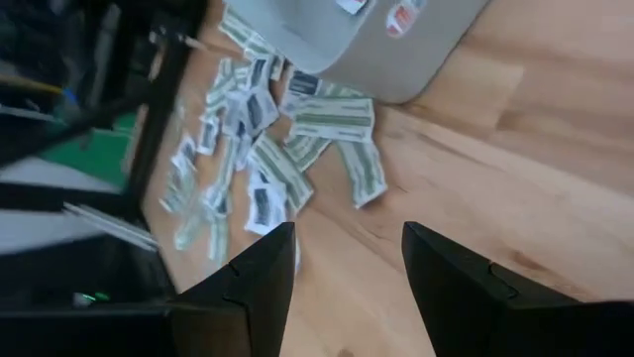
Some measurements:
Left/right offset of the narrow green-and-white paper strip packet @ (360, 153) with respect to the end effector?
right by 1.7cm
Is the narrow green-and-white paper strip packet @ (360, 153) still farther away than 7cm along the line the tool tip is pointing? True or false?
true
